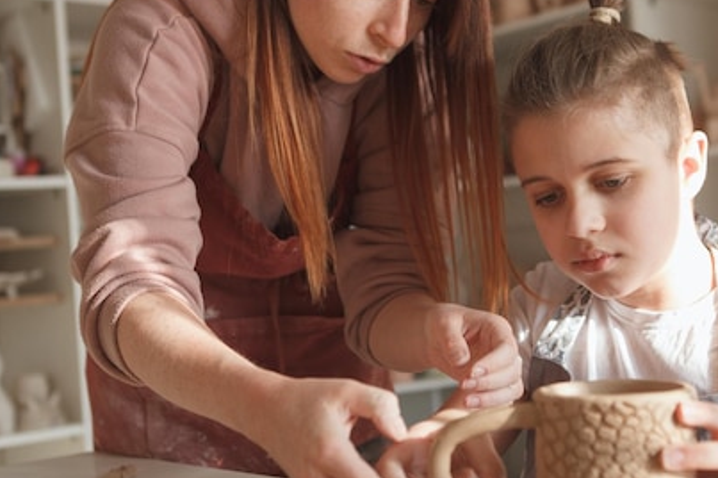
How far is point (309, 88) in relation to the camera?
53.2 inches

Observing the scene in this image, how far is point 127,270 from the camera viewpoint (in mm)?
1075

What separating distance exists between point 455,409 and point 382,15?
0.44 m

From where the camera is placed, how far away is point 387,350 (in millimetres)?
1343

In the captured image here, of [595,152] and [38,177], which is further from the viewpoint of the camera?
[38,177]

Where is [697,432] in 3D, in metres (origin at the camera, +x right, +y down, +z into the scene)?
(0.25, 0.14, 0.82)

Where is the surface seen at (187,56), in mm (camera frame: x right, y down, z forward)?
(-185, -198, 1249)

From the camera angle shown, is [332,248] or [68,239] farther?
[68,239]

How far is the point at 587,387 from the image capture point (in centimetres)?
79

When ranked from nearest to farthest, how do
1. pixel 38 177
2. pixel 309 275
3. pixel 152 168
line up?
pixel 152 168, pixel 309 275, pixel 38 177

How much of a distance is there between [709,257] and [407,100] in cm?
42

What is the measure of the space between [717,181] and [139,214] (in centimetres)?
220

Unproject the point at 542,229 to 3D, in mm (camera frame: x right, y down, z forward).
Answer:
(206, -11, 1260)

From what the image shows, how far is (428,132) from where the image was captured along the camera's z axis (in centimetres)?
141

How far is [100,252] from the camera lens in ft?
3.58

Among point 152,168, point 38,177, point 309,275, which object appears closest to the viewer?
point 152,168

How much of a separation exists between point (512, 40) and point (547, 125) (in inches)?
87.6

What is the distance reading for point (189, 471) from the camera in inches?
50.5

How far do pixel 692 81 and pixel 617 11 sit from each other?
1716 mm

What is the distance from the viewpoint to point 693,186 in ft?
4.34

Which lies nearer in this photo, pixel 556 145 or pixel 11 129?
pixel 556 145

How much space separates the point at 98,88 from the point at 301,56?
0.26 metres

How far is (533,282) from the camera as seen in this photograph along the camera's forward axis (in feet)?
4.87
